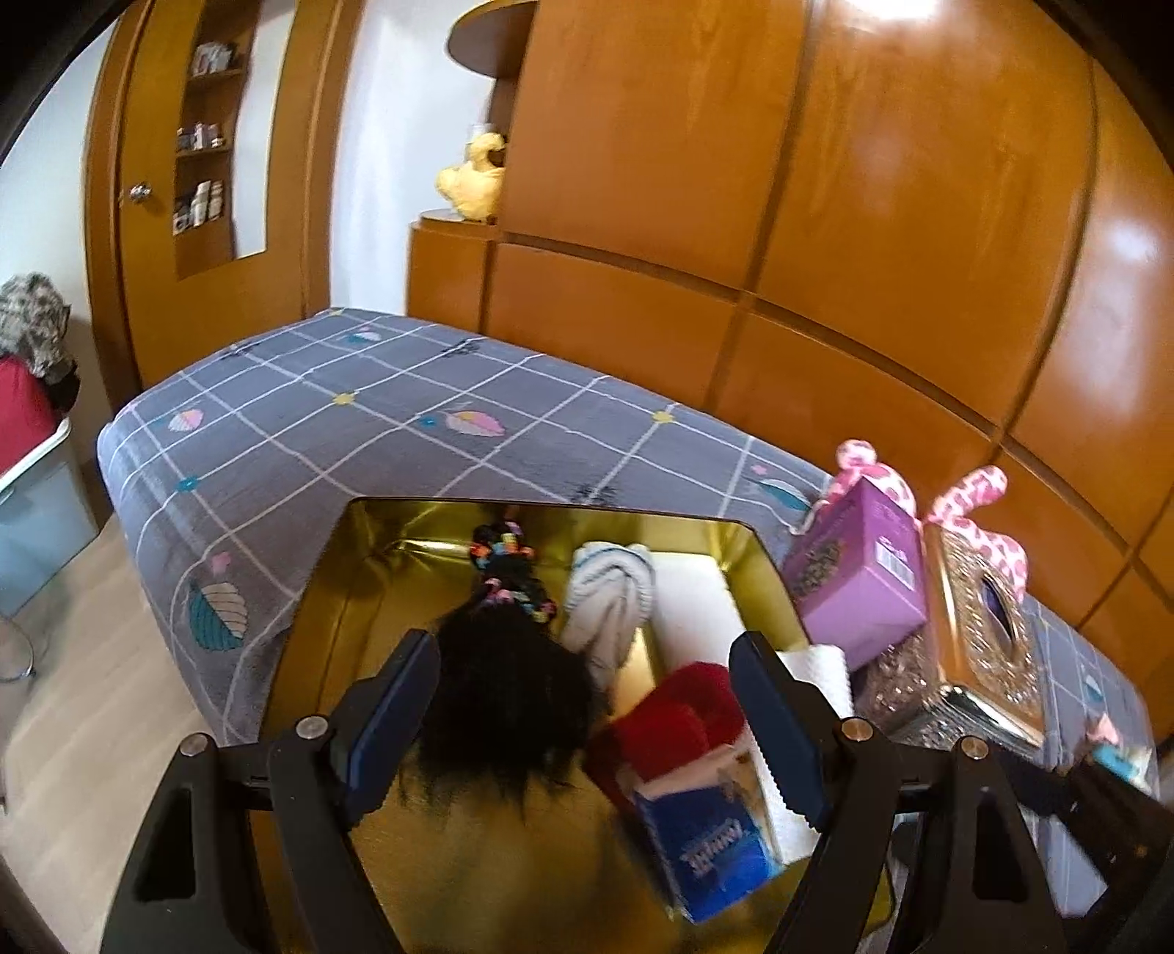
Suppose the white cloth located at (609, 591) doesn't move. Would the gold tray located at (478, 875) have to travel farther from the camera or closer to the camera to reach it? -> farther
In the camera image, is the gold tray located at (478, 875) up or down from the pink-and-white spotted plush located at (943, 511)? -> down
Is the white cloth located at (609, 591) less than 0.8 inches in width? Write 1 for yes and 0 for no. -> 0
Relative to the purple box located at (853, 574), which way is the gold tray located at (478, 875) in the photo: right or left? -> left
Okay, so there's the pink-and-white spotted plush. Is the gold tray located at (478, 875) farther from the camera than that, or closer? -> closer
For the purple box located at (853, 574), the stationary target, which direction must the white cloth located at (609, 591) be moved horizontally in the image? -> right
Which way does the gold tray located at (478, 875) have to go in the picture to reach the white cloth located at (609, 591)? Up or down? -> up
